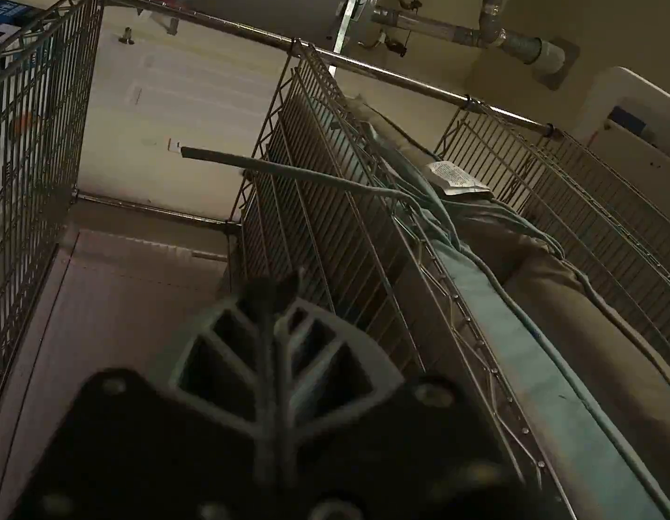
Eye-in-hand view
Taking depth into account, point 595,421 and point 215,57 are 2.09 meters apart.
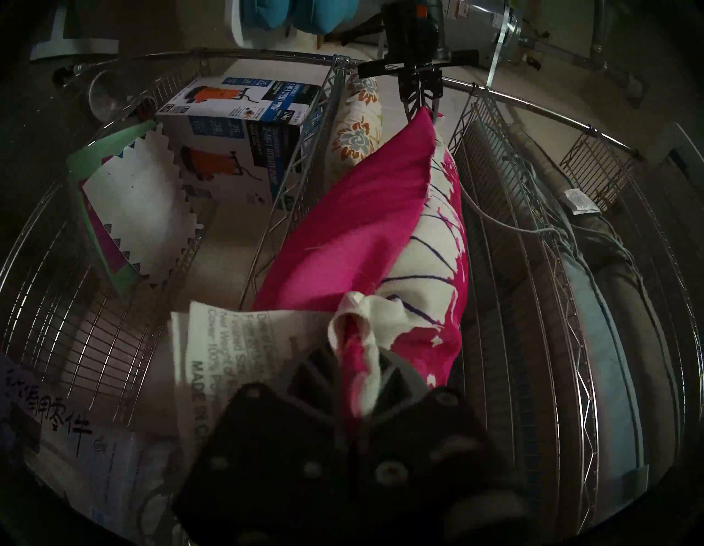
Taking depth into account, point 539,125 and point 548,464 are 2.08 meters apart.
